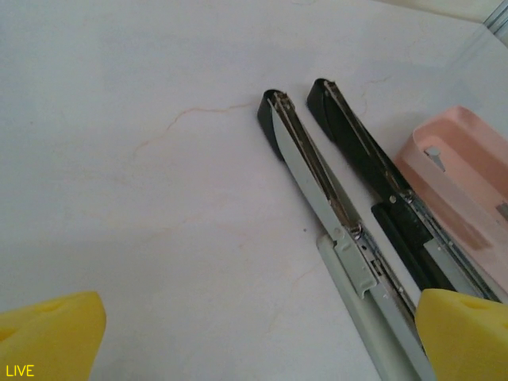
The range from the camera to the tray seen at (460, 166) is 0.351m.
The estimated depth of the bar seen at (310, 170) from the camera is 0.239m.
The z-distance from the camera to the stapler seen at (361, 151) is 0.278m.
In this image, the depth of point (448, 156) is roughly 0.355m.
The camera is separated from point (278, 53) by 0.364m.
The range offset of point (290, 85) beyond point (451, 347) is 0.259m.
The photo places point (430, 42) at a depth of 0.529m.
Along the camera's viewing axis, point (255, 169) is 0.258m out.
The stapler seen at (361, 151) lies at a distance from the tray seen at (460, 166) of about 0.157m.
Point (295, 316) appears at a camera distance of 0.201m.
